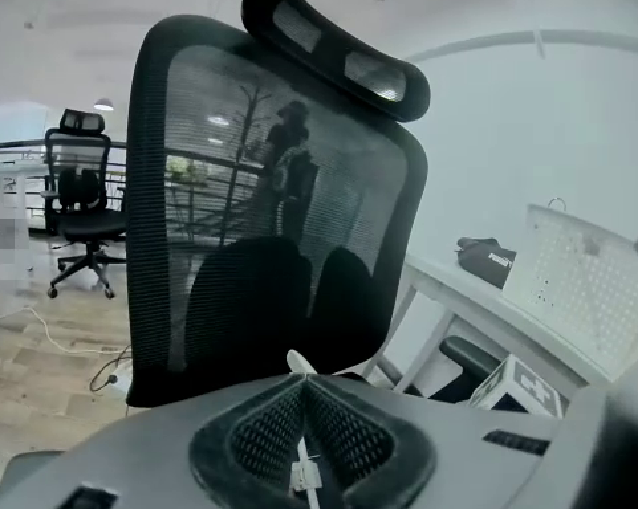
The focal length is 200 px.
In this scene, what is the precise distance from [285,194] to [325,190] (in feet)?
0.214

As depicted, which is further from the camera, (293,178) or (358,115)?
(358,115)

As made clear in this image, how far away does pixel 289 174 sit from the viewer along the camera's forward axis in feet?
0.814

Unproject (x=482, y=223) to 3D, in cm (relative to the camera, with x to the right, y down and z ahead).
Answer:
(74.7, -15.6, 79.5)

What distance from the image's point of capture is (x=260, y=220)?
0.238 m

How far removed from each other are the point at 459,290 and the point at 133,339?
0.533 meters

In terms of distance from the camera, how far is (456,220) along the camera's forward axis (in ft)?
2.952

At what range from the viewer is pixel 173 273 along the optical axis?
18.6 cm

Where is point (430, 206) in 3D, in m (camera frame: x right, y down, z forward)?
(0.611, -0.273, 1.036)

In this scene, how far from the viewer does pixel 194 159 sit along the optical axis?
18.1 cm

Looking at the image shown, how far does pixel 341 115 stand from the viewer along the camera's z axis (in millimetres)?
283

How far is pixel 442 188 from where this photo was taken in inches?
38.69

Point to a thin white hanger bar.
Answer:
(308, 491)

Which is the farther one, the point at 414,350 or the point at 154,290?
the point at 414,350

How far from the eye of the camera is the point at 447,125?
963 millimetres

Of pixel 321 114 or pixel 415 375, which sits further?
pixel 415 375

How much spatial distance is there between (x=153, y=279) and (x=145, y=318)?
0.047m

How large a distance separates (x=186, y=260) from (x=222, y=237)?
0.156 ft
